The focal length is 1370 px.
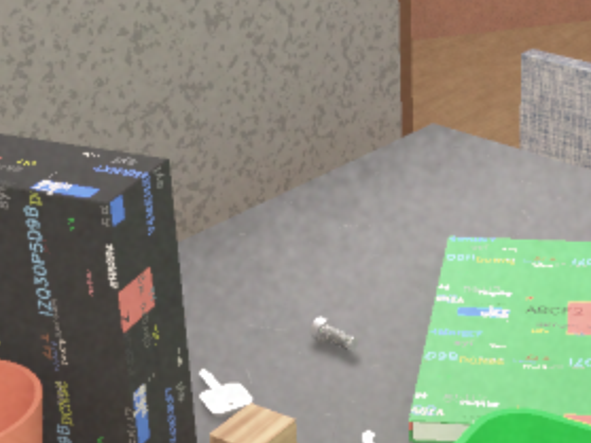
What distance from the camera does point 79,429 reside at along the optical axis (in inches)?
29.52

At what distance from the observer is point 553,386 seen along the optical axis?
2.780ft

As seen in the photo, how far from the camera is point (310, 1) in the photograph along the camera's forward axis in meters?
1.20

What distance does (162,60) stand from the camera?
43.21 inches
